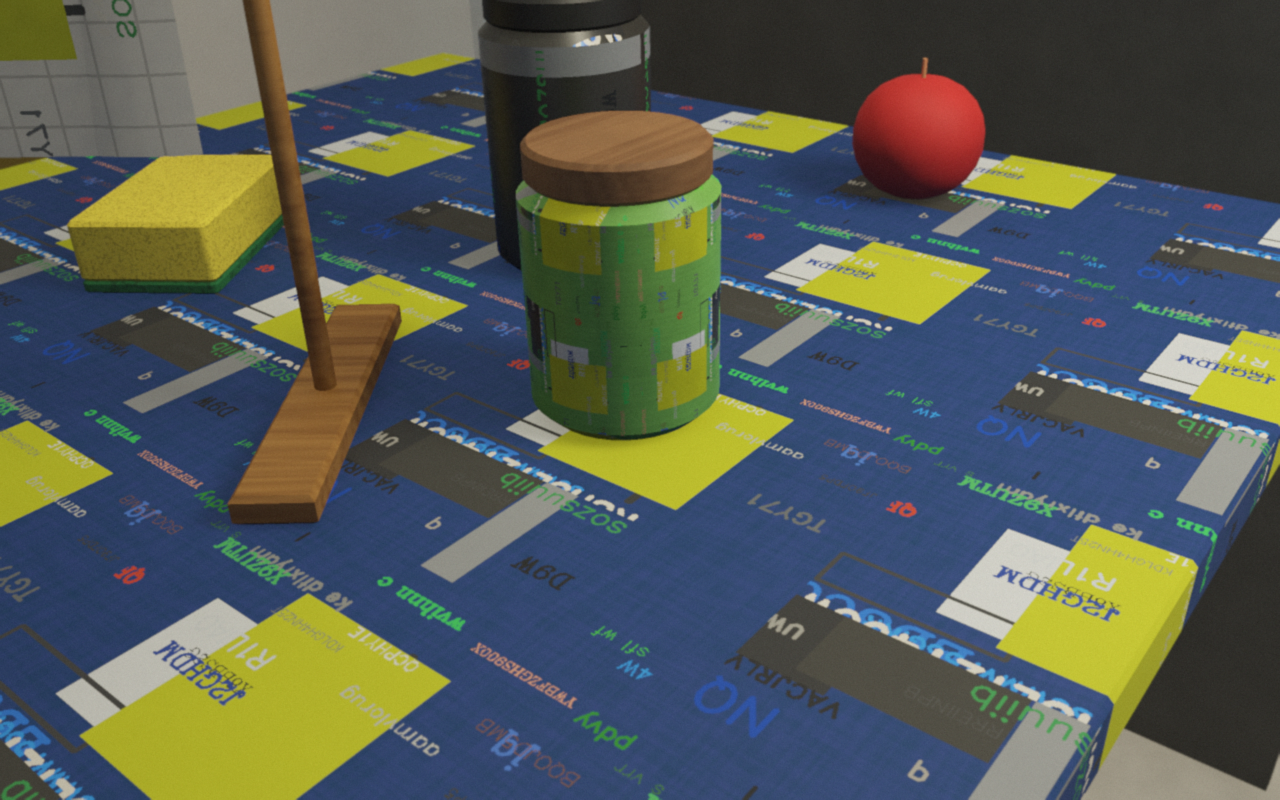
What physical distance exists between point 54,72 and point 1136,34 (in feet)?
2.71

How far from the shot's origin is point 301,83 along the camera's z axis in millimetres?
2601

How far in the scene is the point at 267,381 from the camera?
495 millimetres

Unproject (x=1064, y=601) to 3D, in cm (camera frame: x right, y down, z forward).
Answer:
(13.0, 6.2, 35.6)

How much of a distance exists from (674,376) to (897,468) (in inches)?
3.47

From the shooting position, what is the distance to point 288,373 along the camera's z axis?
501 millimetres

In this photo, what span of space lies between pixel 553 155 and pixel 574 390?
87mm

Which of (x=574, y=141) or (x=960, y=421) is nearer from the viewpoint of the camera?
(x=574, y=141)

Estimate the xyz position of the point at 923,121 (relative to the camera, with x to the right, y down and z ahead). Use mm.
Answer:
(153, -150, 625)

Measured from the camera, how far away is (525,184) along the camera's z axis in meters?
0.42

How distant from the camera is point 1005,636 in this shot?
34.3 centimetres

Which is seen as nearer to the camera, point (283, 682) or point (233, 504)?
point (283, 682)

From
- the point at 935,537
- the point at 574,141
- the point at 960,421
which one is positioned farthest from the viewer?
the point at 960,421

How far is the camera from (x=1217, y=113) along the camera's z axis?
0.92 meters

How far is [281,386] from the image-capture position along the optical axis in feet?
1.61

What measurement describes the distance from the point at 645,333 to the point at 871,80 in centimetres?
76.6

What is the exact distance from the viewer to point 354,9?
257.2 cm
